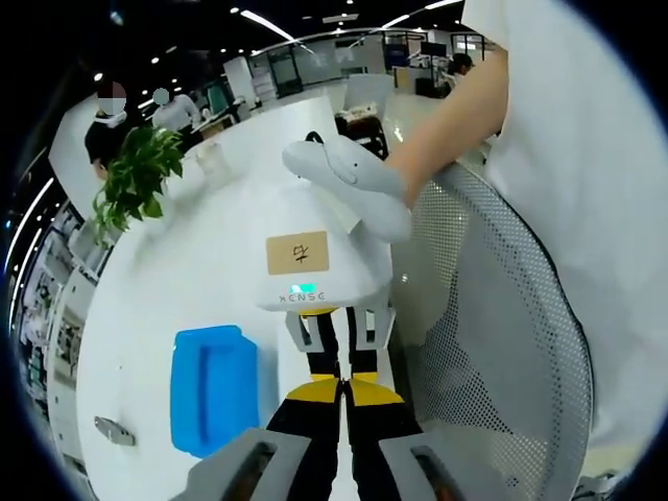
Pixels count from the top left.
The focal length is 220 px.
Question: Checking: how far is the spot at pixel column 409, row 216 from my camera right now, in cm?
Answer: Around 8.1 centimeters

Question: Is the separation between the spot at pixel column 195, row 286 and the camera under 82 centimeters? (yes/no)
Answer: Yes

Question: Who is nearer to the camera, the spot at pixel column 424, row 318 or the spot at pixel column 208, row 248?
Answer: The spot at pixel column 424, row 318

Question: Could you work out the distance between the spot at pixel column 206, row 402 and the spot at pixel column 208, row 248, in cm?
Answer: Around 30.7 centimeters

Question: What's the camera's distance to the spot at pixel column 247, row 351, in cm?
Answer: Around 23.8 centimeters

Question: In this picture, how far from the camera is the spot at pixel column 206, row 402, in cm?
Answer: Around 22.1 centimeters

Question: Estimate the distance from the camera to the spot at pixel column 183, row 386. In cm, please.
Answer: Around 20.5 centimeters

